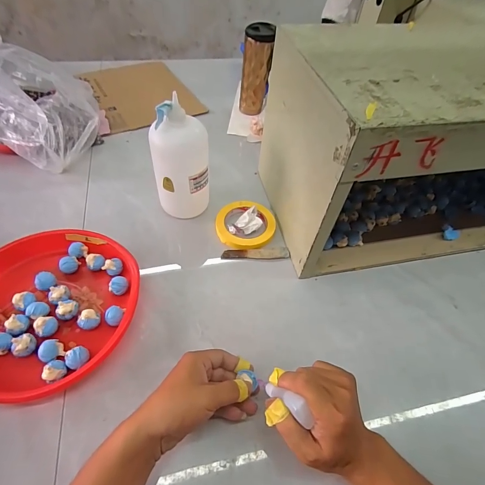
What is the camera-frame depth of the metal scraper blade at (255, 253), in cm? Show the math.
Opposite edges: (221, 256), (289, 252)
Actual size parallel to the image plane ≈ 11.9 cm
Size in pixels = √((289 - 221)² + (256 - 252)²) = 68 px
Focal length ≈ 310 px
Depth = focal length × actual size / size in pixels = 310 × 11.9 / 68 = 54.2 cm
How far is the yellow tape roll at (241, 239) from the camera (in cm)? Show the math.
Opposite edges: (215, 225), (276, 225)
Actual size parallel to the image plane ≈ 11.4 cm
Size in pixels = 276 - 215 = 61 px
Depth = focal length × actual size / size in pixels = 310 × 11.4 / 61 = 57.9 cm
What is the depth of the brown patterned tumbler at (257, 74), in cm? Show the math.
Opposite edges: (261, 21), (253, 115)
Actual size parallel to the image plane ≈ 23.1 cm
Size in pixels = √((261 - 253)² + (115 - 21)²) = 94 px
Depth = focal length × actual size / size in pixels = 310 × 23.1 / 94 = 76.2 cm
